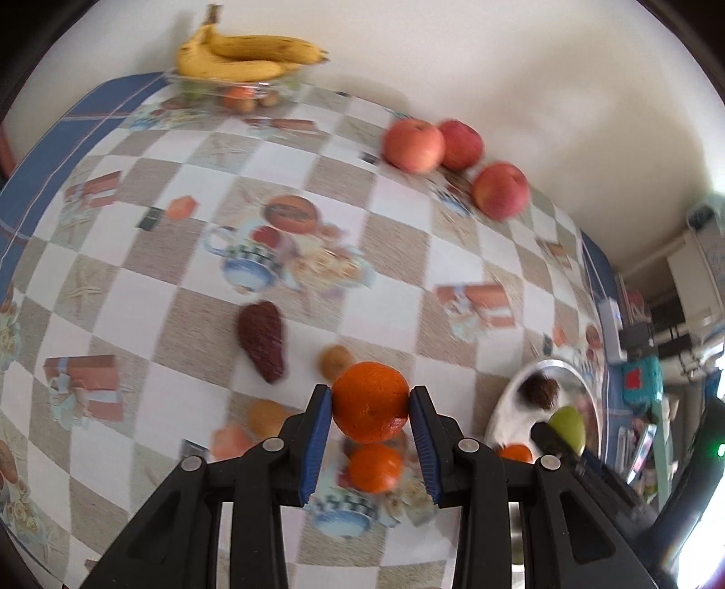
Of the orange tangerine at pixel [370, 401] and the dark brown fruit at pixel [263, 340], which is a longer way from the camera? the dark brown fruit
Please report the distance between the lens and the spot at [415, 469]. approx. 20 centimetres
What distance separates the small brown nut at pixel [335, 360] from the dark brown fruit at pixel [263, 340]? approx. 5 centimetres
